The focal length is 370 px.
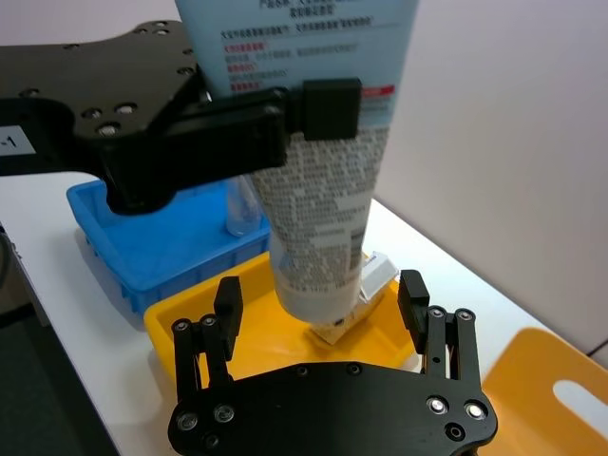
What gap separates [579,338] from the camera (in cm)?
50.7

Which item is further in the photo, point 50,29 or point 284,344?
point 50,29

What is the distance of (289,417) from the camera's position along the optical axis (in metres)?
0.092

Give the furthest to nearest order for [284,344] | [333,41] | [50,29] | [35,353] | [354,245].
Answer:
[35,353] → [50,29] → [284,344] → [354,245] → [333,41]

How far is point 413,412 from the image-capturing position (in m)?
0.092

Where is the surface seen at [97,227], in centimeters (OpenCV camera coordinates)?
(-22.9, 0.0, 40.7)

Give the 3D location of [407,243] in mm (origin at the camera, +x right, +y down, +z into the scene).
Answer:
(157, 25, 578)

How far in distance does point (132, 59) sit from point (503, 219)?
1.684ft

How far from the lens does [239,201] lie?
46.9 centimetres

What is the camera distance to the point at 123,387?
351mm

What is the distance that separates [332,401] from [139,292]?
0.301 meters

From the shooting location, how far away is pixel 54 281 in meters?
0.415

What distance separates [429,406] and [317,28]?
0.098 m

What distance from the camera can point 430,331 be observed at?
13.4cm

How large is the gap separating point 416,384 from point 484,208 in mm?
486

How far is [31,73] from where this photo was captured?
11.3 cm

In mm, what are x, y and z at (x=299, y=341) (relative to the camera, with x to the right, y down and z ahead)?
(-7, 128, 419)

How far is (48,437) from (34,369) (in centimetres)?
17.9

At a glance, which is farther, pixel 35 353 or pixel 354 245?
pixel 35 353

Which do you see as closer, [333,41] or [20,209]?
[333,41]

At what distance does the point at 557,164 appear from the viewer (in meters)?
0.435

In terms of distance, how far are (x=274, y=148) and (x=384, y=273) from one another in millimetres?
291

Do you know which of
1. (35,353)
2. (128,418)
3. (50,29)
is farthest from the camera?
(35,353)
